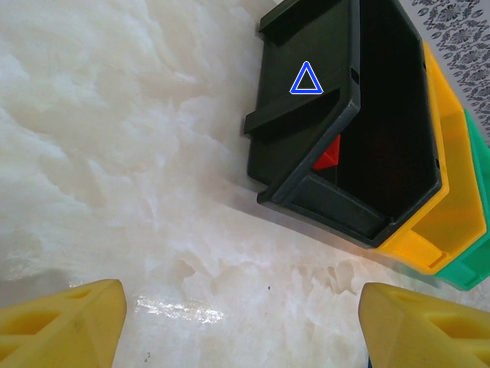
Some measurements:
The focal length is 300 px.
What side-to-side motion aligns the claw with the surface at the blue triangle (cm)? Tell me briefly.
3.7 cm to the right.
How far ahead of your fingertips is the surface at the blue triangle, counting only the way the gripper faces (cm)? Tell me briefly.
Around 11.5 cm forward.
